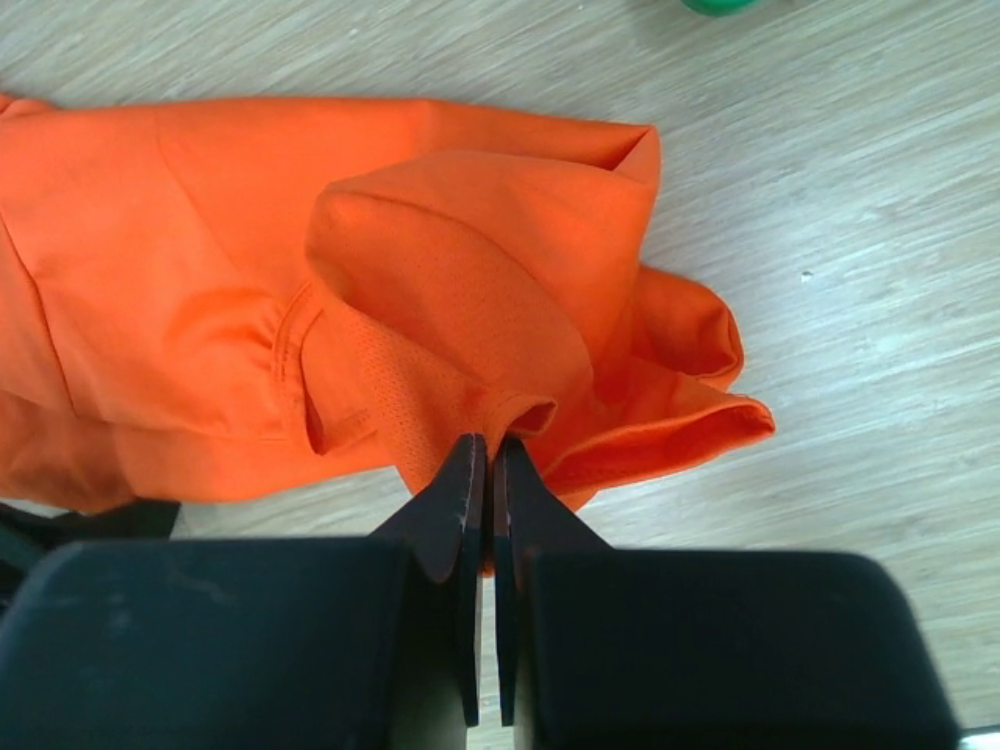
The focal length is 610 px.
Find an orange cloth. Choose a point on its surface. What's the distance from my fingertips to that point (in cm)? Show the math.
Where the fingertips would meet: pixel (490, 448), depth ≈ 14.9 cm
Orange cloth: pixel (261, 296), depth ≈ 30.6 cm
Ahead = object depth − fingertip depth = 30.6 − 14.9 = 15.7 cm
Right of the fingertips ≈ -11.8 cm
Down from the fingertips ≈ -5.7 cm
Straight-line distance = √(ahead² + right² + down²) = √(15.7² + (-11.8)² + (-5.7)²) = 20.5 cm
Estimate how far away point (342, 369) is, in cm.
31.4
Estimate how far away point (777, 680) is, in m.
0.03
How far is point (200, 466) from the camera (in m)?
0.34
